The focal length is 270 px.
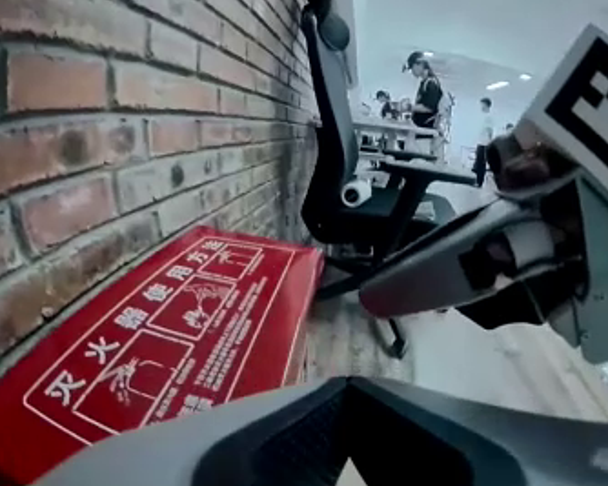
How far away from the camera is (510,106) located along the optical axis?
3603 millimetres

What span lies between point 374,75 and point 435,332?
4.006 m

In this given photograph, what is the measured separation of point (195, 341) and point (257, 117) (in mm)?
604

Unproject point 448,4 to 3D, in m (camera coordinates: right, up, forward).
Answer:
(1.778, 3.121, 2.580)

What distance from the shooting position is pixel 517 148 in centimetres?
10.2

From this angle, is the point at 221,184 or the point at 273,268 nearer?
the point at 273,268

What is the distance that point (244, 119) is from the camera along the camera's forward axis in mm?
590

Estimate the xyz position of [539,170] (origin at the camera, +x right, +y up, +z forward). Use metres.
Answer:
(0.100, 0.032, 0.091)

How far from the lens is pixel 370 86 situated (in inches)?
151.20

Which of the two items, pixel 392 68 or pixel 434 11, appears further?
pixel 392 68

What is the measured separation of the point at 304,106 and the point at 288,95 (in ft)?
0.955

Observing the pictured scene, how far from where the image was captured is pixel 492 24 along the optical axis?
2.555 metres

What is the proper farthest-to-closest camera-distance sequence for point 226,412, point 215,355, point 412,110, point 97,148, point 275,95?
point 412,110 > point 275,95 > point 97,148 > point 215,355 > point 226,412

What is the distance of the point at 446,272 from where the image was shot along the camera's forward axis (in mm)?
116

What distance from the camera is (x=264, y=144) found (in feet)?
2.431

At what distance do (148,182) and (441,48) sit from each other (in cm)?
432.0

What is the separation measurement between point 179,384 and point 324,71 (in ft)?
2.573

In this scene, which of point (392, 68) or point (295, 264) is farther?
point (392, 68)

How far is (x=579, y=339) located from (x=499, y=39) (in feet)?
14.926

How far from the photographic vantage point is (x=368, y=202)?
933mm

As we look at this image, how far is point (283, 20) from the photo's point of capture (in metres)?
0.683

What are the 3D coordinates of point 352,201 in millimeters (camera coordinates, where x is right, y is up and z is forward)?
(167, 148, 942)

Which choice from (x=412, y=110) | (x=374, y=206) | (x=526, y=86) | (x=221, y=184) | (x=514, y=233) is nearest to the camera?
(x=514, y=233)
